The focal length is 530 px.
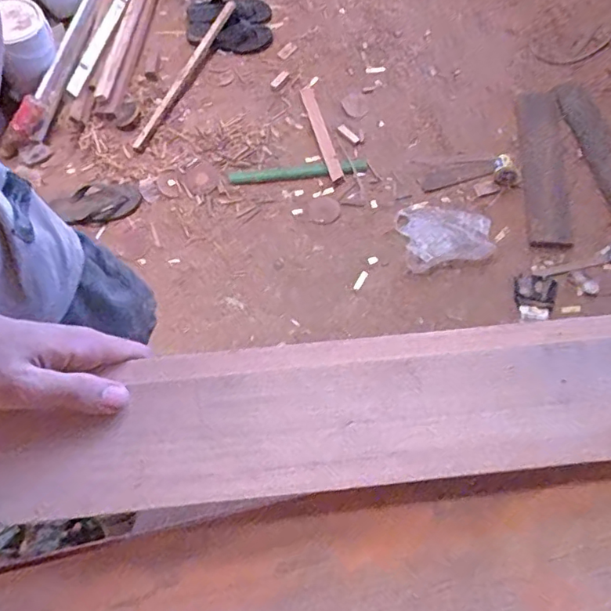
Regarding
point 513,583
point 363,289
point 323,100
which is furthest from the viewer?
point 323,100

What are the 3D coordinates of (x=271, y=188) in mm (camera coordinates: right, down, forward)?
(-100, -343, 1558)

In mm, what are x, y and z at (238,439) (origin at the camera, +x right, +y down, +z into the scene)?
(-40, 79, 314)

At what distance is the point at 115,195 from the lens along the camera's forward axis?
1.55 metres

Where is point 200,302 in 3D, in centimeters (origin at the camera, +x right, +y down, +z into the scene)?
(-28.2, -0.7, 143.5)

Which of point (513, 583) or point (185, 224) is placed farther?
point (185, 224)

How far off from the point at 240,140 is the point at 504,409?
145.1 centimetres

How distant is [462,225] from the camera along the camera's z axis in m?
1.47

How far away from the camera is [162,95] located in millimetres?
1694

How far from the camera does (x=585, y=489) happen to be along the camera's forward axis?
32.7cm

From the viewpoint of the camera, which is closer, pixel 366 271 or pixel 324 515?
pixel 324 515

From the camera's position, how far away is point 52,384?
0.986ft

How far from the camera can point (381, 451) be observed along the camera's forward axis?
1.023 ft

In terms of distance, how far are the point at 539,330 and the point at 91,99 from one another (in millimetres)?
1656

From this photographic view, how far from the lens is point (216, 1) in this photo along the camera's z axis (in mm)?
1835

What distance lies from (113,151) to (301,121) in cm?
58.2

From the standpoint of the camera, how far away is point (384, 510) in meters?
0.33

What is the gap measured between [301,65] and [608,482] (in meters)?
1.69

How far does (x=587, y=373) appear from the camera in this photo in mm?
331

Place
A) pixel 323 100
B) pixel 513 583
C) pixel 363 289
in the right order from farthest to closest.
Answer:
pixel 323 100 → pixel 363 289 → pixel 513 583

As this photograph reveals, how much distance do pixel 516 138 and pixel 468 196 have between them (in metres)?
0.41

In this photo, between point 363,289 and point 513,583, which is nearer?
point 513,583

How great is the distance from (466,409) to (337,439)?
0.08m
